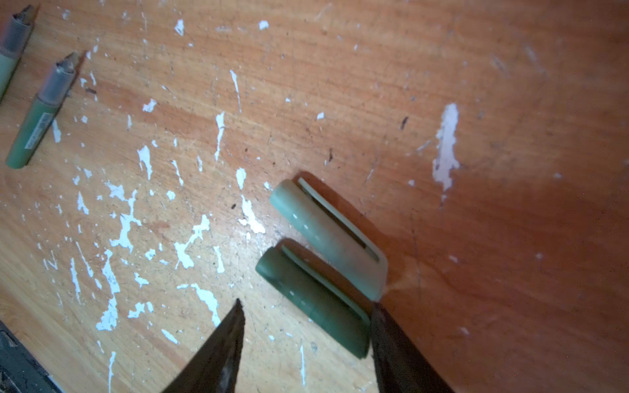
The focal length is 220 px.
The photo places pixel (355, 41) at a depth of 9 cm.
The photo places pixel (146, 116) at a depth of 13 cm.
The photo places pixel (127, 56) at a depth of 13 cm.
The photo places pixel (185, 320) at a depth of 14 cm.
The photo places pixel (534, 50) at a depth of 7 cm.
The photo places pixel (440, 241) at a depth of 8 cm.
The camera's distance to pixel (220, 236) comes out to 12 cm.
